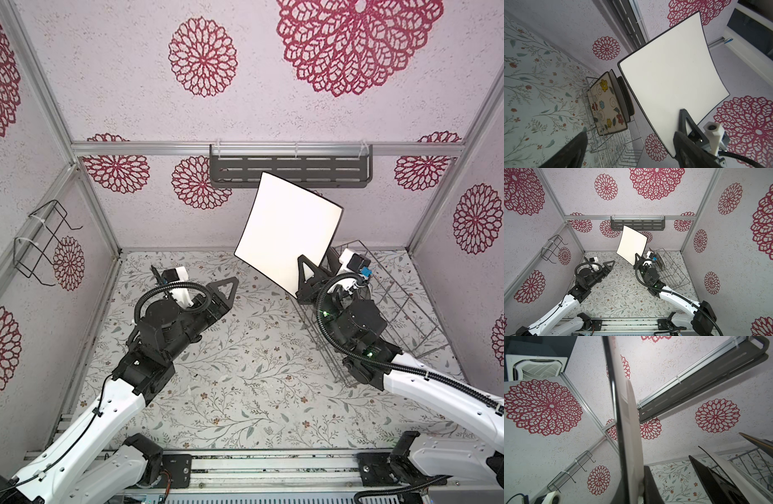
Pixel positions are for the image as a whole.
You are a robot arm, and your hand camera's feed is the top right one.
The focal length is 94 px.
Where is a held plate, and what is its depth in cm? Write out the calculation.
Location: (671, 87)
Endpoints: (656, 37), (704, 118)
Apparent span = sqrt((704 - 656)^2 + (118 - 37)^2) = 94 px
Actual span ≈ 21.8 cm
Distance = focal length * actual span / apparent span = 94 * 21.8 / 94 = 21.8 cm
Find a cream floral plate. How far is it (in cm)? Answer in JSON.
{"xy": [605, 104], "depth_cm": 39.7}
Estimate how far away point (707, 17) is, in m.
0.568
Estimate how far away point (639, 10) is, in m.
0.430
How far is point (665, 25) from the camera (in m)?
0.551
